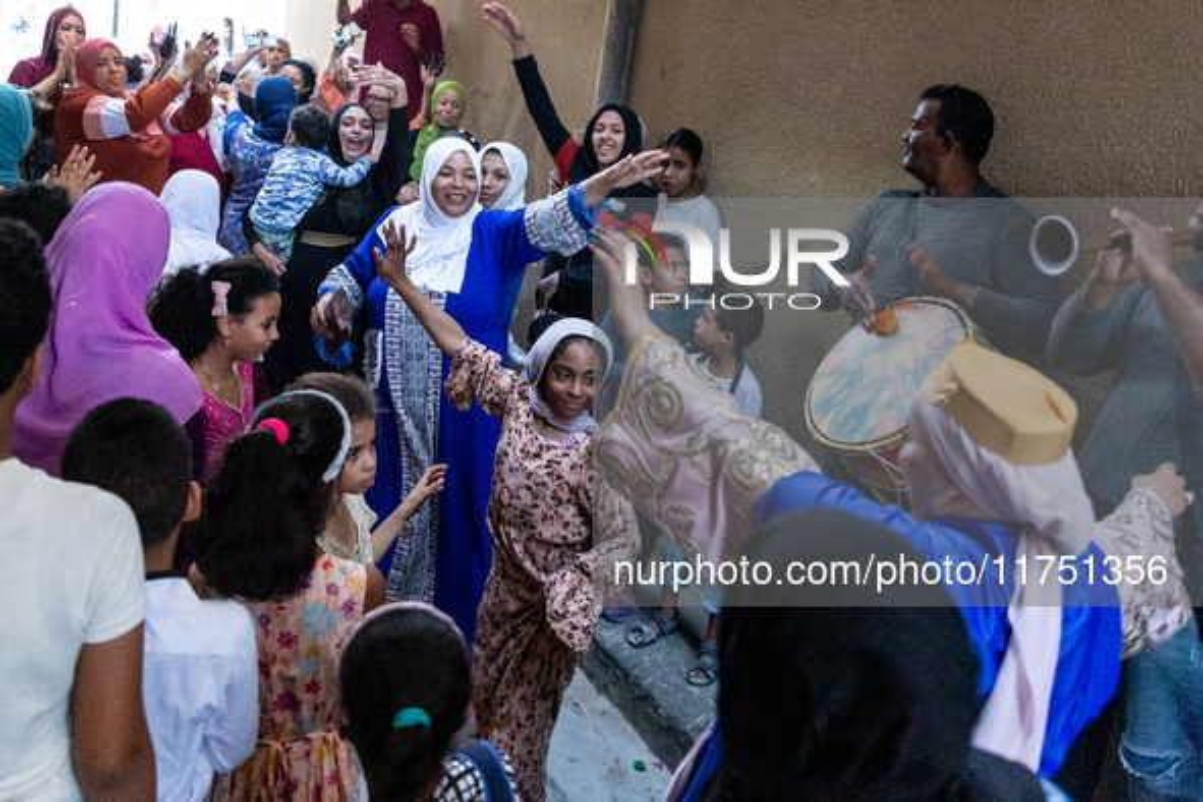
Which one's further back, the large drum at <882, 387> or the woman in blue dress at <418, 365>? The woman in blue dress
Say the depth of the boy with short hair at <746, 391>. 2.90 m
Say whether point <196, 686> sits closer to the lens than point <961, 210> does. Yes
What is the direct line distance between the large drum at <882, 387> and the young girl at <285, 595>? 1.33 m
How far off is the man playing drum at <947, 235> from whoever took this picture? 2.98 m
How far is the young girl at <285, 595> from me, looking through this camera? 2.66 m
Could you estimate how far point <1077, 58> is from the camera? 2.98 m
